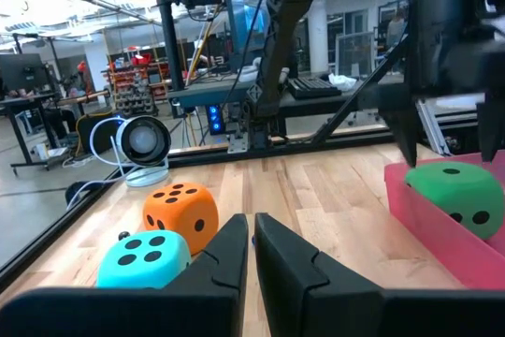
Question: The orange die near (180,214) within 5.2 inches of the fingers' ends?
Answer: No

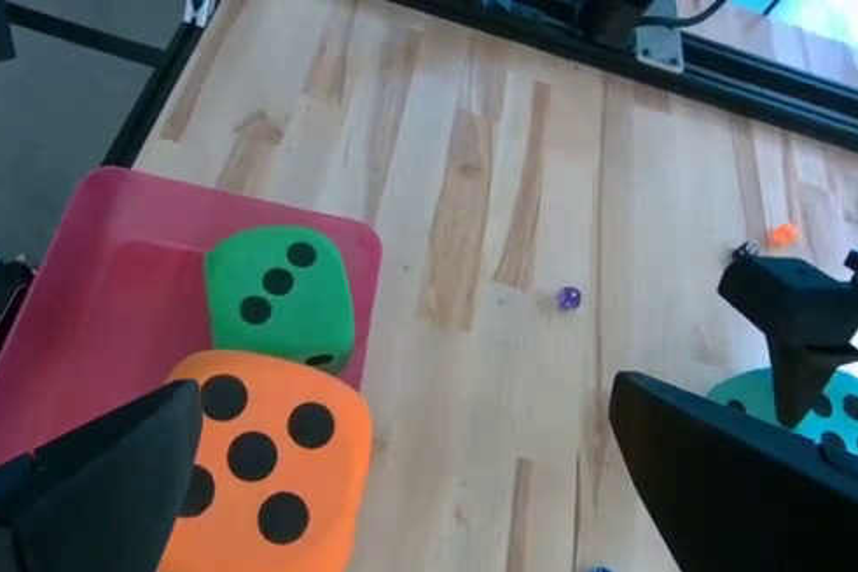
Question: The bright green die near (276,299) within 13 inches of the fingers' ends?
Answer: Yes

